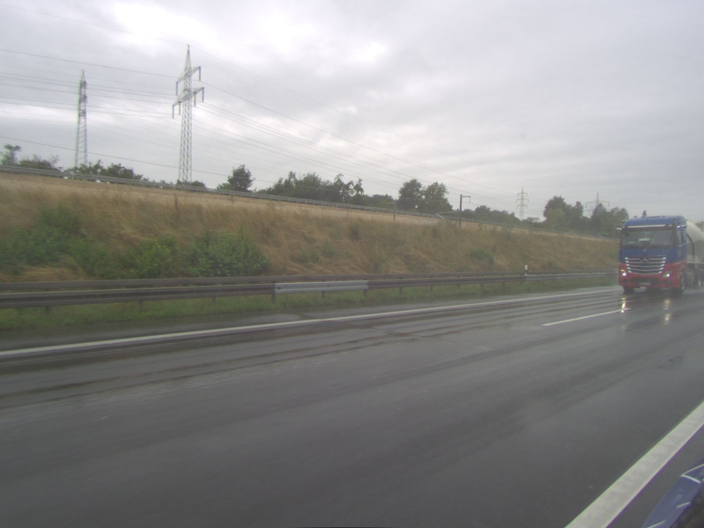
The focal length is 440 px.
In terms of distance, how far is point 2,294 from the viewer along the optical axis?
910 cm

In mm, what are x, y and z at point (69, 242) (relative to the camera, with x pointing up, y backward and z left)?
(644, -13483, 8828)

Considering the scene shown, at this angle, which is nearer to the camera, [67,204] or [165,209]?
[67,204]

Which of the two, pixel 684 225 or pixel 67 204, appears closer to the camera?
pixel 67 204

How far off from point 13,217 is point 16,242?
2110 mm

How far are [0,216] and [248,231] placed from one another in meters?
8.50

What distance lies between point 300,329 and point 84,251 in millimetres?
7133

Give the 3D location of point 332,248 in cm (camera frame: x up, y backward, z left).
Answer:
(71, -2087, 93)

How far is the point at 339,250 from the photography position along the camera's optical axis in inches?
840

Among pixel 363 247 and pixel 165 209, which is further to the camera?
pixel 363 247

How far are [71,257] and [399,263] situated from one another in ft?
48.1

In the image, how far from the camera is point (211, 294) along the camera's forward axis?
39.9 feet

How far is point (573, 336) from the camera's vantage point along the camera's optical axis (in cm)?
864

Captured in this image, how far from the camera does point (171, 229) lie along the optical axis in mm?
16927

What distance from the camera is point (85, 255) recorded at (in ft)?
43.7

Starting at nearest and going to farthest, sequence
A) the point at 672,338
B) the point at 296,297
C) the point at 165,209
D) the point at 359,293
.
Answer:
1. the point at 672,338
2. the point at 296,297
3. the point at 359,293
4. the point at 165,209

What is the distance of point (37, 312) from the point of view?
9780mm

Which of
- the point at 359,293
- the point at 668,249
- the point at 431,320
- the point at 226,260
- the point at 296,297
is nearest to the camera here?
the point at 431,320

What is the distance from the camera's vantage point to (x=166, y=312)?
1103cm

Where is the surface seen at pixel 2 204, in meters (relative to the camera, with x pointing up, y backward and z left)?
(1.90, -14.33, 11.64)

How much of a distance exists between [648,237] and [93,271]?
79.1 ft

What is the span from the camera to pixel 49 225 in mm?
13658

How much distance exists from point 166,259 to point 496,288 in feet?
49.3
